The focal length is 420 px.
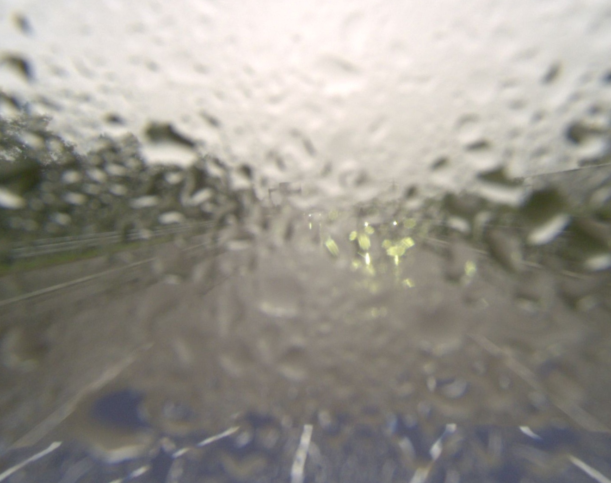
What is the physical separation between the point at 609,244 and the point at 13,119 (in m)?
37.4

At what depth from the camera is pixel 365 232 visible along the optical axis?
80.4ft

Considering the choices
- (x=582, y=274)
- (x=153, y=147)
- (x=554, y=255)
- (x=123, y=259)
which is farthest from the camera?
(x=153, y=147)

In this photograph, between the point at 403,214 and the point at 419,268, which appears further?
the point at 403,214

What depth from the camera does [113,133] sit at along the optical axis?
47.3 meters

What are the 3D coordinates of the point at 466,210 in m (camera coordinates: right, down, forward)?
(8.87, -1.75, 22.97)

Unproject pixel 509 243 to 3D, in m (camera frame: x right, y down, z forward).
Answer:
(6.98, 0.04, 14.43)

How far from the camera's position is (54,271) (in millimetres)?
13979

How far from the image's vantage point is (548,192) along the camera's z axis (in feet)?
118

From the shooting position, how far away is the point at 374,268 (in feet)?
37.1

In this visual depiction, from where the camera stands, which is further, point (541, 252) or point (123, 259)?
point (123, 259)

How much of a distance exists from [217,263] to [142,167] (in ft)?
124

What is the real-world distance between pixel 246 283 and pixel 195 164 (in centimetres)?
6122

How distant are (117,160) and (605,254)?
47994 millimetres

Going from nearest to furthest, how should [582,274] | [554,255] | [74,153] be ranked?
[582,274] → [554,255] → [74,153]

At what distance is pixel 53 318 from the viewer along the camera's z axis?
7.23 metres

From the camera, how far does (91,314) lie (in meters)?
7.40

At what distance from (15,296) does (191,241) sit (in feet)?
52.0

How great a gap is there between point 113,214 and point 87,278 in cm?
3102

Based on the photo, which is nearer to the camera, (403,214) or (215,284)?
(215,284)

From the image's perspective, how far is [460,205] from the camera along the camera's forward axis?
27089 mm

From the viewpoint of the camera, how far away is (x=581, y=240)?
10556 mm

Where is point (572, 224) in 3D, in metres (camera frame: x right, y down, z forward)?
(7.18, -0.49, 11.25)
